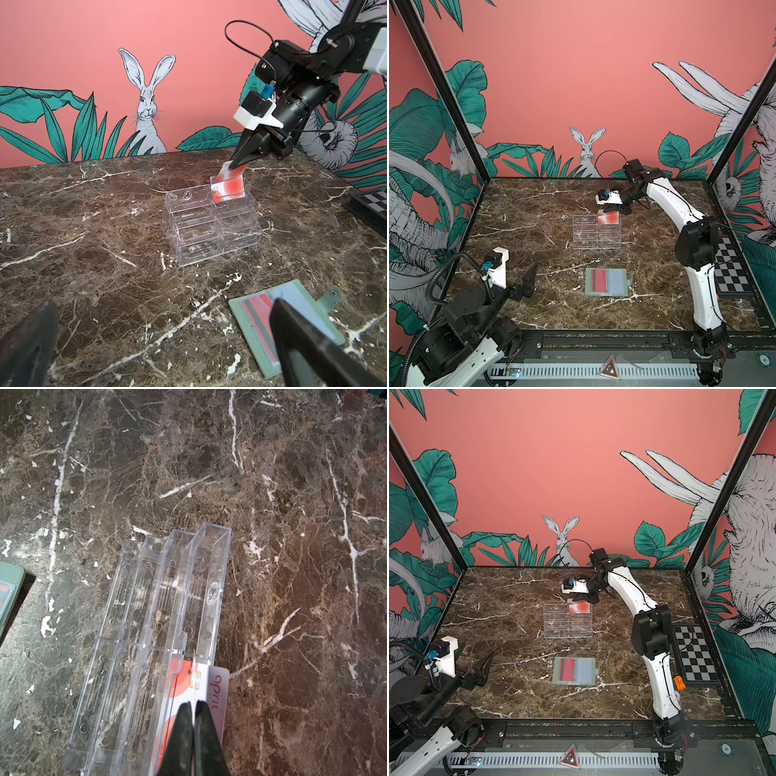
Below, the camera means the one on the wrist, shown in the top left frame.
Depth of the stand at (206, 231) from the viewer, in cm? 51.3 cm.
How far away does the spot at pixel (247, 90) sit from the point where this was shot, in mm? 803 mm.
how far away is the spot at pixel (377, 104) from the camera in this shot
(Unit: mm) 773 mm.
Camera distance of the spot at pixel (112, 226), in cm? 46.8 cm.
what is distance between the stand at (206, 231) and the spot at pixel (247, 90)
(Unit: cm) 53.7 cm.
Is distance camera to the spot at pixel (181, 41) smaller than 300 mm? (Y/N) N.
